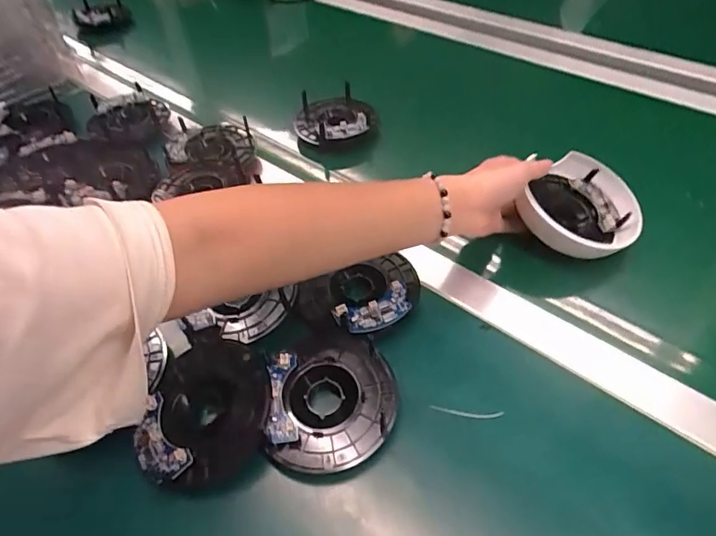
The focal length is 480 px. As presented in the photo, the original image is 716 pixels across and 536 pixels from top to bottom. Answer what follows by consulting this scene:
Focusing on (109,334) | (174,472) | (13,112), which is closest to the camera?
(109,334)

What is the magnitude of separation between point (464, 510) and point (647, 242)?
710 millimetres

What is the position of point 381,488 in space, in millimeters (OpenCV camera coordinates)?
(16, 147, 316)

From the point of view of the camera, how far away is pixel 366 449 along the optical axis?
31.6 centimetres

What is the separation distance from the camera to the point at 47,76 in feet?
2.143

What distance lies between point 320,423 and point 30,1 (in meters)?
0.687

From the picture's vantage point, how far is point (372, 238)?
1.086ft

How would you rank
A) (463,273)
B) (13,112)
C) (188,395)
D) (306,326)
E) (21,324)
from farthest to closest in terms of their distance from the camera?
(13,112) → (463,273) → (306,326) → (188,395) → (21,324)

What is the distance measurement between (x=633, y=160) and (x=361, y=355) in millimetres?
681

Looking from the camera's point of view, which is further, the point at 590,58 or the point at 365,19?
the point at 365,19

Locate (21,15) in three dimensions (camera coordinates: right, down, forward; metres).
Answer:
(-0.441, -0.331, 0.631)

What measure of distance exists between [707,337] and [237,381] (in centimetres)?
83.2

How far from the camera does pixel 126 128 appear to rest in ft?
1.976

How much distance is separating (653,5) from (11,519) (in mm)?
1542

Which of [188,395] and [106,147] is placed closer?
[188,395]

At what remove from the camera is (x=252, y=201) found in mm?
282

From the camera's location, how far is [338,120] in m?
0.573

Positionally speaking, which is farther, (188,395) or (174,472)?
(188,395)

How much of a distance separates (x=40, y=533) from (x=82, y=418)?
0.281 feet

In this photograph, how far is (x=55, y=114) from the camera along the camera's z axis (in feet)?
2.062

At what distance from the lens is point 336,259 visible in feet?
1.050

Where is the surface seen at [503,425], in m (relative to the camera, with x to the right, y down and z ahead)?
(0.103, 0.112, 0.336)

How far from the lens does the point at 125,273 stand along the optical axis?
0.225 m
